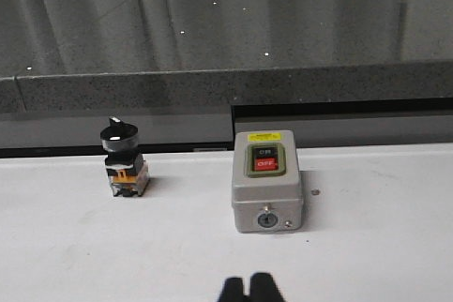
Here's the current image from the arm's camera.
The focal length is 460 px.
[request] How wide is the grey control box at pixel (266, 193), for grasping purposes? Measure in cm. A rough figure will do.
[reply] About 6 centimetres.
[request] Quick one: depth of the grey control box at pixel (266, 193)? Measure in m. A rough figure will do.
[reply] Roughly 0.37 metres.
